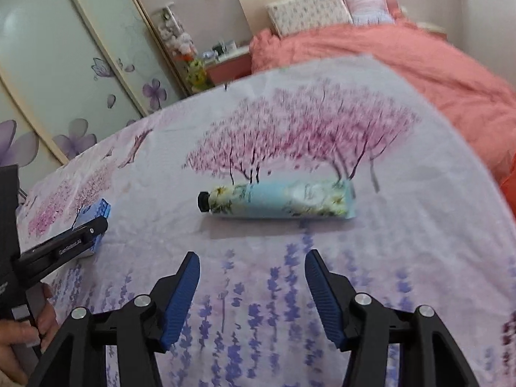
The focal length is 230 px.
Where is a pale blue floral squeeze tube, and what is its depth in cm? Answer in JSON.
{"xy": [278, 200], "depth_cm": 14.8}
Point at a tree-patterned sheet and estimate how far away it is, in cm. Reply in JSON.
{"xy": [420, 253], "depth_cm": 10.7}
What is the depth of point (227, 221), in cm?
17.3
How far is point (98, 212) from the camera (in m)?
0.216
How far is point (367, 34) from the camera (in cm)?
115.4
